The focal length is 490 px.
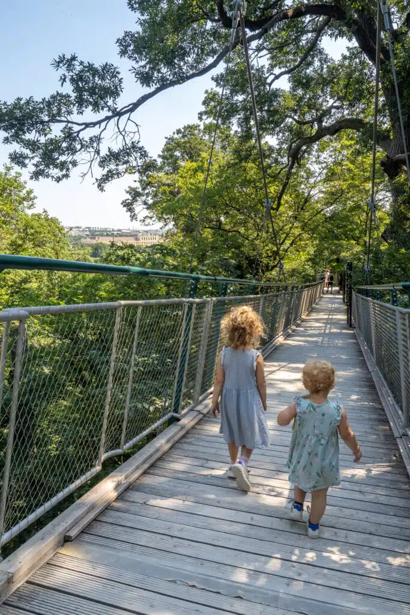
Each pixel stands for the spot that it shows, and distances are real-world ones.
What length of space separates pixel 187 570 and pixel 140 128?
11708mm

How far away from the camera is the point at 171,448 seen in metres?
3.76

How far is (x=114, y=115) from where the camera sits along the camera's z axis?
1187 cm

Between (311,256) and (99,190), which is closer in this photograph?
(99,190)

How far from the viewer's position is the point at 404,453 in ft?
12.0

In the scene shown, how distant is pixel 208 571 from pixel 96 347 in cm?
134

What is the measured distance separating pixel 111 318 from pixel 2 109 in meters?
9.88

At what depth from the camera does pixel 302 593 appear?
6.72ft

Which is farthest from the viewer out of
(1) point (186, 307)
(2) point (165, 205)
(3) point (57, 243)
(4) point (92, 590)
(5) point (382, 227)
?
(3) point (57, 243)

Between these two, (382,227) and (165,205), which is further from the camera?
(382,227)

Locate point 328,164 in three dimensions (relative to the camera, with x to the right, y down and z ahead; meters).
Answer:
(5.42, -6.28, 21.42)

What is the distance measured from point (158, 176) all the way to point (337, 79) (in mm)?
8825

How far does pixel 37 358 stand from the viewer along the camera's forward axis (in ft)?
7.46

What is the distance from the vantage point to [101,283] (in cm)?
1152

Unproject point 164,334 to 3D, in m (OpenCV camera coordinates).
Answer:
(-0.32, 0.21, 3.84)

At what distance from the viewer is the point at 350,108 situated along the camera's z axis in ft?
50.6

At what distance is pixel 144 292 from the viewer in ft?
31.9

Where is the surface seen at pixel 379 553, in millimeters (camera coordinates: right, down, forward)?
(858, 1211, 2395)

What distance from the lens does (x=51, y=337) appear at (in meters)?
2.38

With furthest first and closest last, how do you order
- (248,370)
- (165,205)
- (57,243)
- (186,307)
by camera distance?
(57,243), (165,205), (186,307), (248,370)

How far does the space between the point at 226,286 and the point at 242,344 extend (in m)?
2.66

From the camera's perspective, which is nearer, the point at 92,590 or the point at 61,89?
the point at 92,590

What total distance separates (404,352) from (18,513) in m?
3.24
